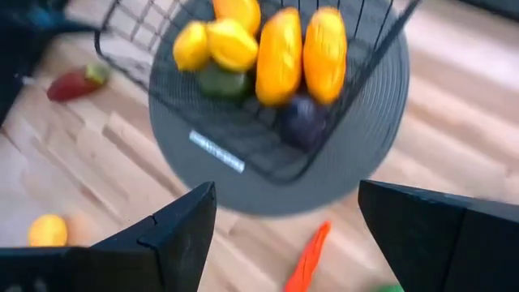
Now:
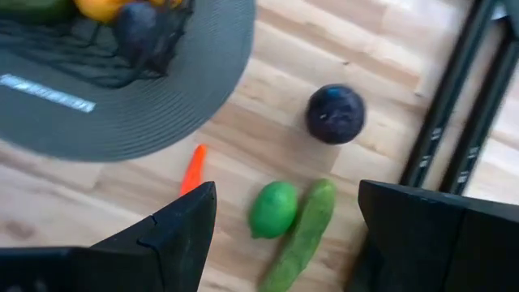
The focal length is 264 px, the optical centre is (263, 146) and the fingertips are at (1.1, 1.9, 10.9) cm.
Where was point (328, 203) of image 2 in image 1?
out of view
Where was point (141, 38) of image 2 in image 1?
[299, 127]
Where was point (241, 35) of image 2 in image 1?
[386, 126]
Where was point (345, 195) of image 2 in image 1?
out of view
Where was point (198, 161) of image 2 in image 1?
[321, 235]
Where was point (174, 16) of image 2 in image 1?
[331, 118]
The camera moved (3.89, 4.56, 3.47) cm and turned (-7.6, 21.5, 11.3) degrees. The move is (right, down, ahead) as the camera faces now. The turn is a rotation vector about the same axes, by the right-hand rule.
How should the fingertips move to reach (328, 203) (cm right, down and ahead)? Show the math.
Match in image 1: out of view, so can't triangulate
Estimated depth ≈ 30.1 cm
Right of the camera = (x - centre x) · depth / focal length = (328 - 263) · 30.1 / 264 = 7.4 cm
Down from the camera = (y - centre y) · depth / focal length = (203 - 146) · 30.1 / 264 = 6.5 cm
Offset = (right, down, depth) - fingertips = (7.4, 6.5, 30.1) - (1.1, 1.9, 10.9) = (6.3, 4.6, 19.2) cm
Between the fingers? no
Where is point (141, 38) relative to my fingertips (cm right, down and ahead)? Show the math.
Match in image 1: (299, 127)
Lens distortion: small
Without the rotation = (299, 127) rotated by (7.6, -21.5, -11.3) degrees = (190, 93)
Disparity in y = 93 - 38 = 55 px
Pixels from centre = 93 - 146 = -53 px
Depth = (focal length · move down - pixels from centre · move ahead) / disparity = (264 · 4.56 - (-53) · 3.47) / 55 = (1203.84 - (-183.91)) / 55 = 1387.75 / 55 = 25.2 cm
Right of the camera ≈ -11.7 cm
Down from the camera ≈ -10.4 cm
Offset = (right, down, depth) - fingertips = (-11.7, -10.4, 25.2) - (1.1, 1.9, 10.9) = (-12.8, -12.3, 14.3) cm
Between the fingers? no
